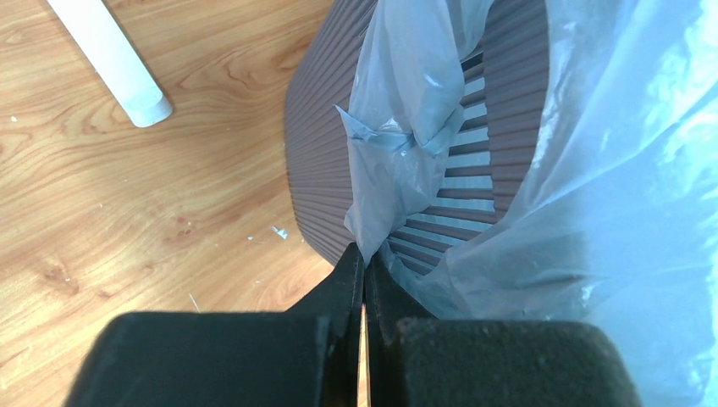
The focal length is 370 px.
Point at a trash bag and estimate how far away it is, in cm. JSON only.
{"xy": [402, 119], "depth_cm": 12.7}
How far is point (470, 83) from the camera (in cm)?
12.0
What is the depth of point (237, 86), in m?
0.313
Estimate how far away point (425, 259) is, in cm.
12.4
